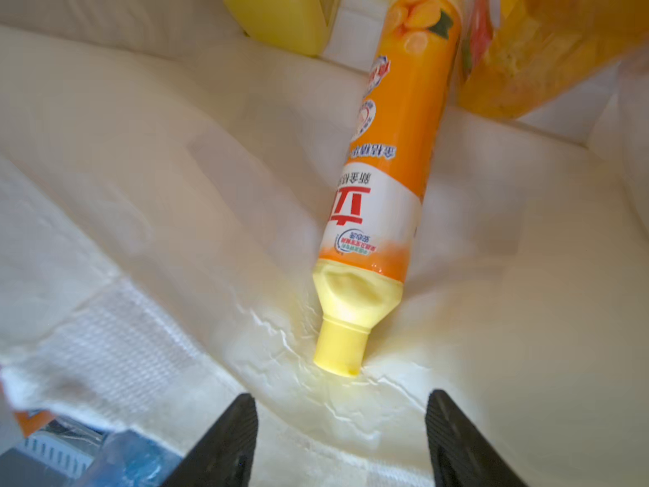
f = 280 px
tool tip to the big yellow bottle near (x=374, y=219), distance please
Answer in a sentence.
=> The distance separating the big yellow bottle near (x=374, y=219) from the fingertips is 3.5 inches.
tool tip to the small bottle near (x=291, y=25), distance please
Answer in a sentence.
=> The distance separating the small bottle near (x=291, y=25) from the fingertips is 8.8 inches.
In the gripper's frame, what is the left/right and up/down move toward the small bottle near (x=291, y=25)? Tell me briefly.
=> Go 1.5 inches left and 5.2 inches up.
